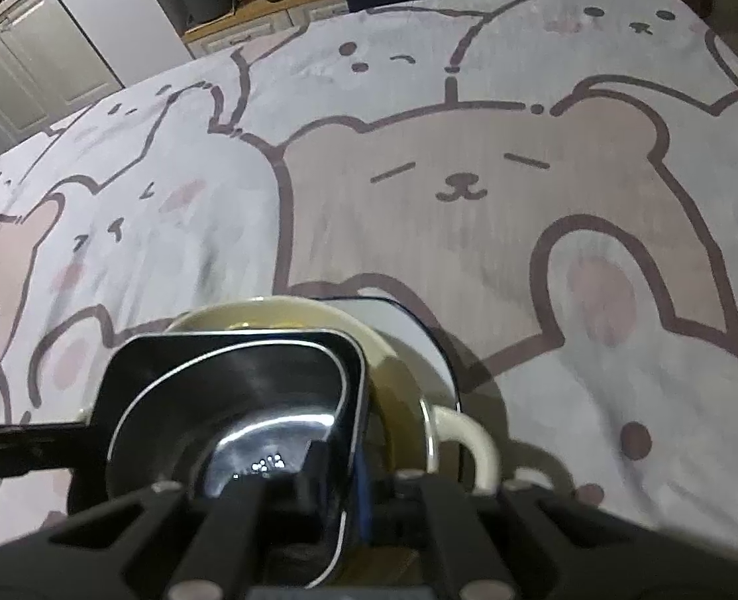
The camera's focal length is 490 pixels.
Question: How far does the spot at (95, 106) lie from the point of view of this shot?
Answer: 631 millimeters

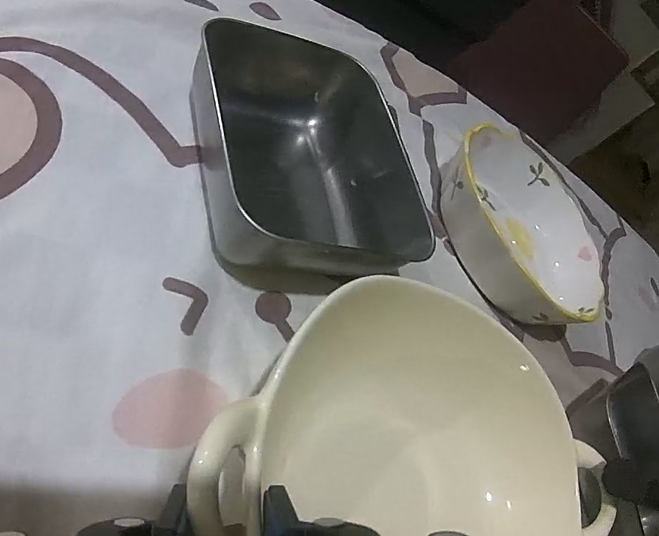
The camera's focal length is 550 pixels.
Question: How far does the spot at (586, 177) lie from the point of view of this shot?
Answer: 2542 millimeters

